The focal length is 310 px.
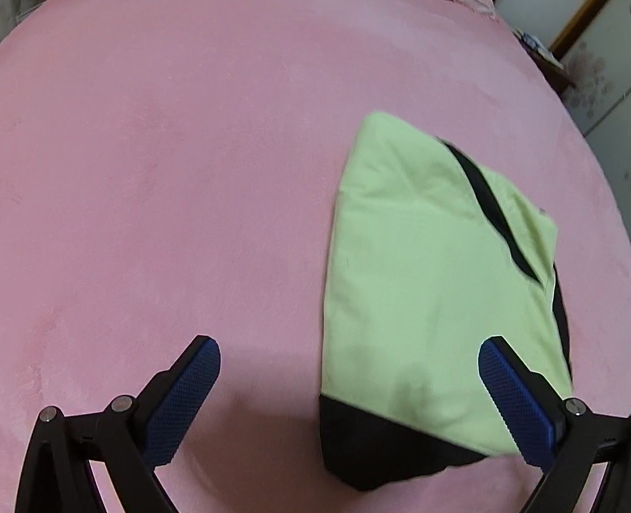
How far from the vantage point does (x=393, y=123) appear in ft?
0.949

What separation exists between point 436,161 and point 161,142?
0.270 meters

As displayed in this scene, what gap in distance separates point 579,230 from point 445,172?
320mm

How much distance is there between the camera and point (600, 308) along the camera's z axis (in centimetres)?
30.3

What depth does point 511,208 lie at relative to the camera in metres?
0.292

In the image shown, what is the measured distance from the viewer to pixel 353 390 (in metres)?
0.192

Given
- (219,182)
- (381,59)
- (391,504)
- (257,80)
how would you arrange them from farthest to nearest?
(381,59), (257,80), (219,182), (391,504)

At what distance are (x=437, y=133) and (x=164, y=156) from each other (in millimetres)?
333

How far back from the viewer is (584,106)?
3.424ft

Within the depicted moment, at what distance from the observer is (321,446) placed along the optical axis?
178 mm

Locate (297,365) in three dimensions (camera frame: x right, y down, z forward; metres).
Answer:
(-0.013, 0.075, 0.205)

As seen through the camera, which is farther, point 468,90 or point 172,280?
point 468,90

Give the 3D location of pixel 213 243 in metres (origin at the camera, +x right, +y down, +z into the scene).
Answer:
(-0.079, -0.010, 0.231)

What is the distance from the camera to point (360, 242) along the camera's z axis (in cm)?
24.5

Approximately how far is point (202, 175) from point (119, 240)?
92mm

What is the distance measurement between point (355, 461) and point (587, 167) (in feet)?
2.521

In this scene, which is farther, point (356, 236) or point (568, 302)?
point (568, 302)

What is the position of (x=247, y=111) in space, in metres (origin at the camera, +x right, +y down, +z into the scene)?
(-0.076, -0.154, 0.302)

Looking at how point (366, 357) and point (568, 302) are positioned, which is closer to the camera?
point (366, 357)

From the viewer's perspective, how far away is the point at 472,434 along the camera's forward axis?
0.185 metres

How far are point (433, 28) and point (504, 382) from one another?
84.0 cm

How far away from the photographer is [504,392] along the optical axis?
0.266ft

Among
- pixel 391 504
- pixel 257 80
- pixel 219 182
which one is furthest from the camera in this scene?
pixel 257 80
